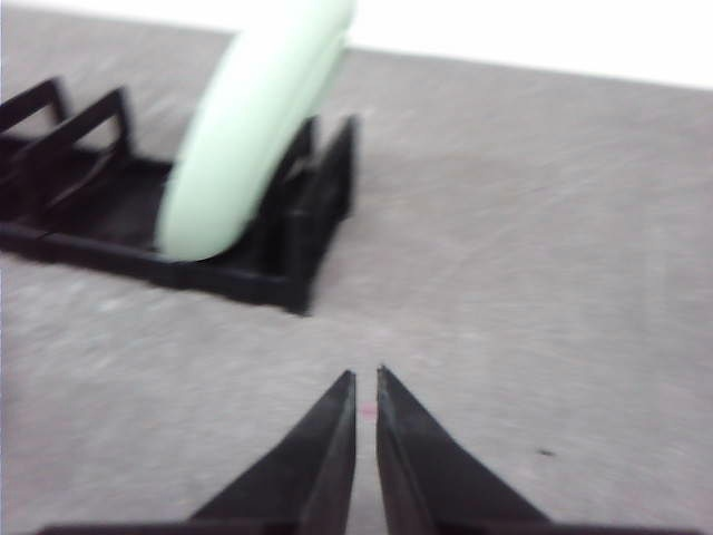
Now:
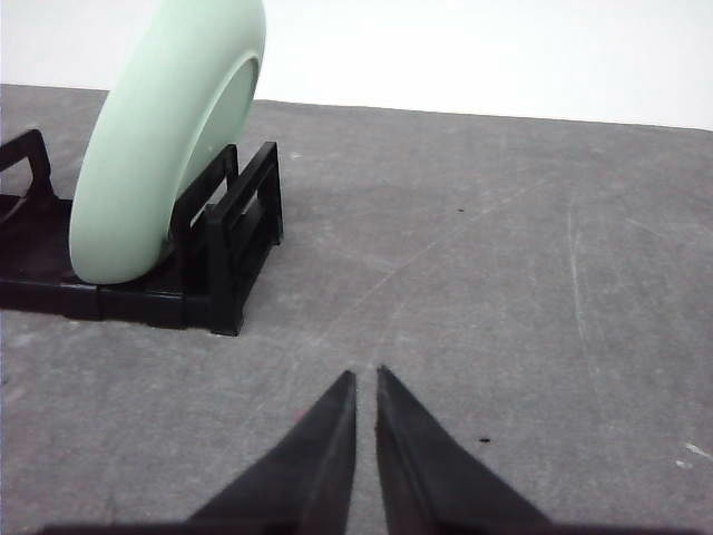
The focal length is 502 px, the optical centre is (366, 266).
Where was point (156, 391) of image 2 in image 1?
[233, 369]
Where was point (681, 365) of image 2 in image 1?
out of view
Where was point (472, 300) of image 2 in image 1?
[544, 297]
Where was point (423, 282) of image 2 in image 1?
[494, 272]
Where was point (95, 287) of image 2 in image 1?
[178, 260]
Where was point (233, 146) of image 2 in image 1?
[311, 119]
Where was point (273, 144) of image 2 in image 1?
[348, 118]
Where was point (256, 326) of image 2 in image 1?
[326, 308]
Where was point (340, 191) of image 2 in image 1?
[412, 158]
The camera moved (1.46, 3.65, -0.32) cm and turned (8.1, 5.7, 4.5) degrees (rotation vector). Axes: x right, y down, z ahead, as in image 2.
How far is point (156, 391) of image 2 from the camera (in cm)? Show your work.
Same point in image 1: (233, 369)
Lens distortion: small
With the camera's turn undone = (233, 369) rotated by (-8.1, -5.7, -4.5) degrees = (183, 464)
Parallax in y = 464 − 391 = 73 px
Pixels from centre = 464 − 266 = 198 px
Depth = (focal length × move down − pixels from centre × move ahead) / parallax = (502 × 3.65 − 198 × (-0.32)) / 73 = (1832.3 − (-63.36)) / 73 = 1895.66 / 73 = 26.0 cm
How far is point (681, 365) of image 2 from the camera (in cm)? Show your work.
Same point in image 1: out of view, so can't triangulate
Depth ≈ 29.4 cm
